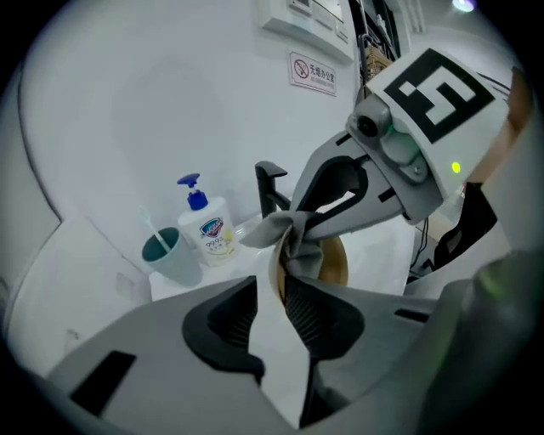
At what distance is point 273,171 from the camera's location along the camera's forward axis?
20.5 cm

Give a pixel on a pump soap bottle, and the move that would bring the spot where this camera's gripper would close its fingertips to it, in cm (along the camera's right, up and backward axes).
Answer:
(211, 233), offset (-11.5, 2.1, -10.8)

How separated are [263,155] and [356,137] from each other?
29.1 cm

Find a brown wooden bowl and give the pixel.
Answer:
(336, 259)

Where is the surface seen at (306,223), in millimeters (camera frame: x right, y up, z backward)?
(36, -9, -126)

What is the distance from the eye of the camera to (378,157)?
0.258ft

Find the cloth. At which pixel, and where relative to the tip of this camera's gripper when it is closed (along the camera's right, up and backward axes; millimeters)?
(280, 228), offset (2, 40, -16)

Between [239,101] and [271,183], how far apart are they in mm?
219

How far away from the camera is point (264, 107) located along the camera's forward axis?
28.2 cm

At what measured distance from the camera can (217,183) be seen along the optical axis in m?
0.308

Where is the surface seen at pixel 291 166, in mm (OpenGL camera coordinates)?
(73, 165, -421)

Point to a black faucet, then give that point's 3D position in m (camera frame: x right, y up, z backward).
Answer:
(271,188), at (0.002, 0.058, -0.275)

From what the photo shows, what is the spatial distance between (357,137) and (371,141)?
0.017 metres

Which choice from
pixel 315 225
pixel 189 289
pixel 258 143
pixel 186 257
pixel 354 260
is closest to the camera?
pixel 315 225

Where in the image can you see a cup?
(165,256)

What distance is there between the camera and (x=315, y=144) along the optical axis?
0.436m

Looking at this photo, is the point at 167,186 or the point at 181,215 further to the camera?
the point at 167,186

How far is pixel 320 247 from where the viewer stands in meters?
0.137

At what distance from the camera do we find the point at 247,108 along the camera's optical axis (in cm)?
26.1

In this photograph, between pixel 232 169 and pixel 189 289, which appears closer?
pixel 189 289

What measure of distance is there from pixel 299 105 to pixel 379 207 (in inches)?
16.62

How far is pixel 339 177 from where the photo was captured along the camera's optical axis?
0.130 metres
